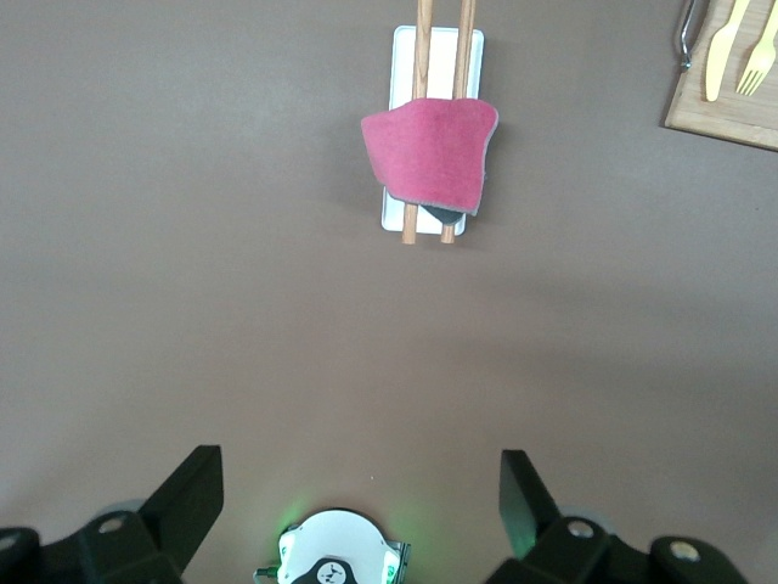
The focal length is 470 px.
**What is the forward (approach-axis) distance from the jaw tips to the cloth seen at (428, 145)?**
31.6 cm

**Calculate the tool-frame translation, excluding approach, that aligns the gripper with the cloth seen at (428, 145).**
right 4.5 cm, up 18.5 cm

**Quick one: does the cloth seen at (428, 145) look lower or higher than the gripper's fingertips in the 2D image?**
higher

